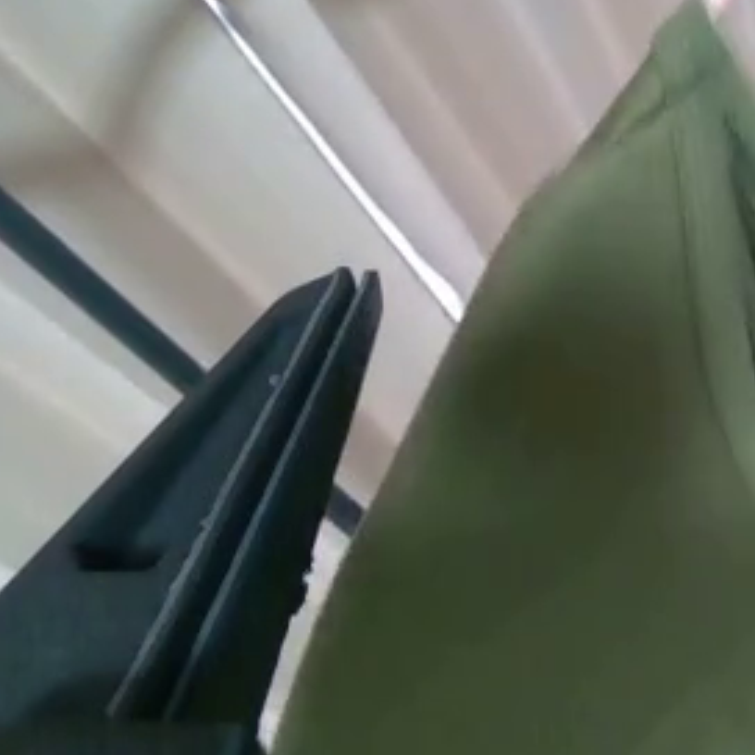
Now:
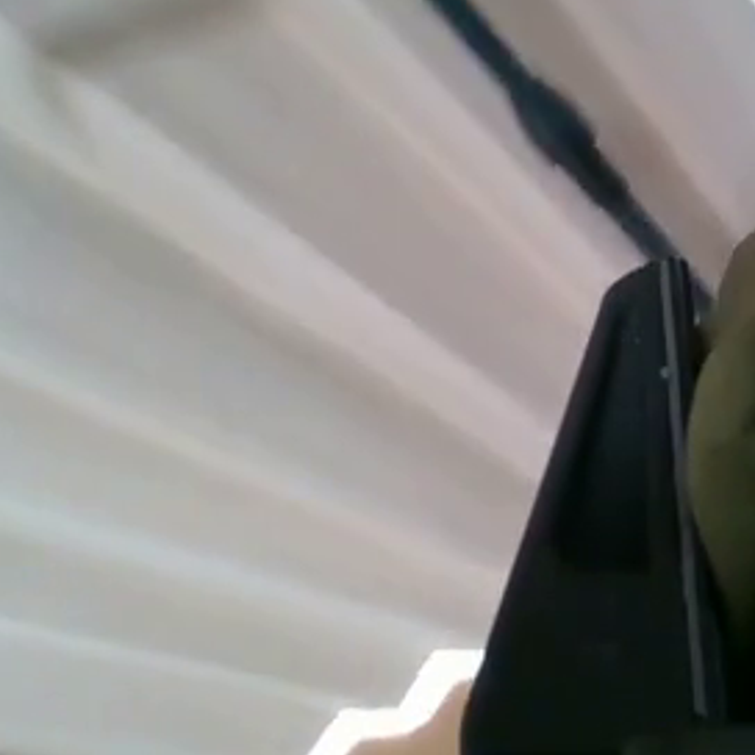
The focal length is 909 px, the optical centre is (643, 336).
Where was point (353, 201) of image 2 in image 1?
[26, 508]
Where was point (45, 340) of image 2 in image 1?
out of view
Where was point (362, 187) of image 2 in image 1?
[36, 493]
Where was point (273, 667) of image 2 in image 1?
out of view
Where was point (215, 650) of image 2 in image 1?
out of view
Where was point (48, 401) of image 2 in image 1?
out of view
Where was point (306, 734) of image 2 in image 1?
out of view
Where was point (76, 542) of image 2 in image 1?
out of view
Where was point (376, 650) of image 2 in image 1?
out of view
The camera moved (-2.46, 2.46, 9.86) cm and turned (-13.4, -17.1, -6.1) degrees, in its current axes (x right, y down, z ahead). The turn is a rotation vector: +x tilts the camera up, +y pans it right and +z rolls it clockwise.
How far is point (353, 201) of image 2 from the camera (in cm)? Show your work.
In image 1: (26, 508)
Lens distortion: too large to triangulate
Depth by eye ≈ 77.5 cm
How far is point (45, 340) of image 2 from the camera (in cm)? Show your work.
In image 1: out of view, so can't triangulate
Depth by eye ≈ 77.8 cm
